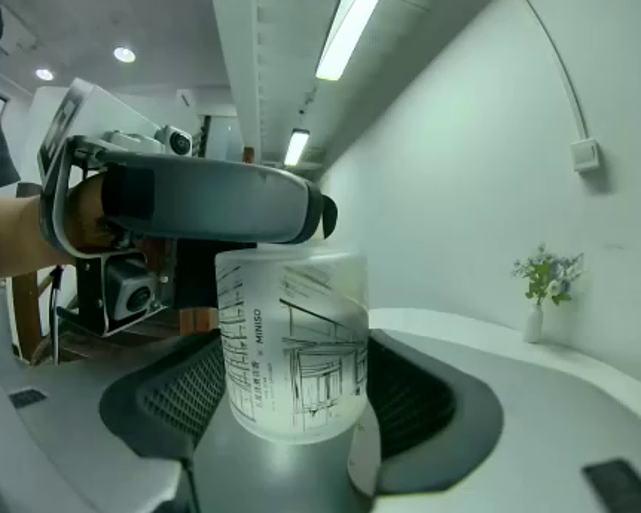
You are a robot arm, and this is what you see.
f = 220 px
Depth estimate for the surface at column 313, row 33, please. No need to be exact. 126 cm
what's the gap in depth from the surface at column 116, row 315 to the surface at column 488, row 301
No need to be exact. 83 cm
Can you tell how far the surface at column 299, row 289 is from the camera? No need to be exact. 8 cm
